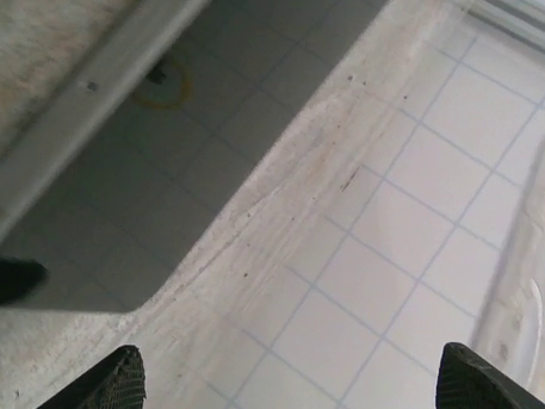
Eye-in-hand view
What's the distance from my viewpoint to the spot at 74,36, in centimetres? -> The depth is 6.3 cm.
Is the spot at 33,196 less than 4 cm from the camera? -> no
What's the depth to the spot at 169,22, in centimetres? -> Its depth is about 7.8 cm.
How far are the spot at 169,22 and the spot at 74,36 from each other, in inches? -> Roughly 0.8 in.
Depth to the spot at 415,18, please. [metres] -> It's roughly 0.251 m from the lens.
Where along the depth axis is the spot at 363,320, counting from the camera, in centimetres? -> I'd estimate 47.4 cm.
